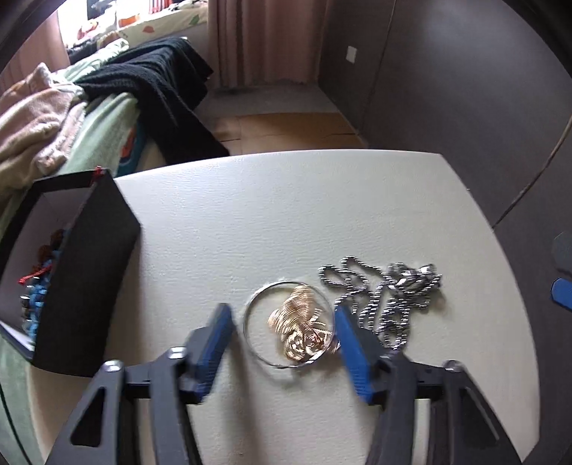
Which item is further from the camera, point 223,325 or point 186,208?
point 186,208

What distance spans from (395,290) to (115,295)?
17.9cm

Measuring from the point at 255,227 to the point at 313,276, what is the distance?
1.96 inches

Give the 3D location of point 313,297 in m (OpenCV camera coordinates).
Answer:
(0.016, 0.037, 0.128)

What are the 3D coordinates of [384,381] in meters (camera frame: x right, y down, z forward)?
(0.034, 0.050, 0.062)

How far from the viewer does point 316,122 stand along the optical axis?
105.5 centimetres

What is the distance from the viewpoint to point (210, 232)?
14.8 cm

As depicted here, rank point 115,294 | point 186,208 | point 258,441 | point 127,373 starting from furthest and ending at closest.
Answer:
point 186,208 → point 115,294 → point 258,441 → point 127,373

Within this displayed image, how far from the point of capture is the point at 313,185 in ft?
0.576

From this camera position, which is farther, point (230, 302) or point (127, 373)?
point (230, 302)

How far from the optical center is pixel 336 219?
159mm

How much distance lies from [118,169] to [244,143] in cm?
65.2

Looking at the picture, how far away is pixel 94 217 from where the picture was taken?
0.094 m

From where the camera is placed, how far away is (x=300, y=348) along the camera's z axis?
0.110 m

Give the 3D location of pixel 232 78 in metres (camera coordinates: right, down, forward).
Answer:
(-0.310, -0.928, 1.136)

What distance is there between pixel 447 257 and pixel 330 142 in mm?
919

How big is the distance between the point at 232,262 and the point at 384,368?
10.2cm

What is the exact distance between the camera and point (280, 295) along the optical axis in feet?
0.418

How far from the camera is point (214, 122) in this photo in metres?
1.029

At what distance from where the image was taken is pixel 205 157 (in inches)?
27.64

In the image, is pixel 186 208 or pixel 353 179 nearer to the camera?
pixel 186 208

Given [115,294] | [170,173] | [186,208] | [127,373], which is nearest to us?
[127,373]

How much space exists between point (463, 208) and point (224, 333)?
0.754 ft
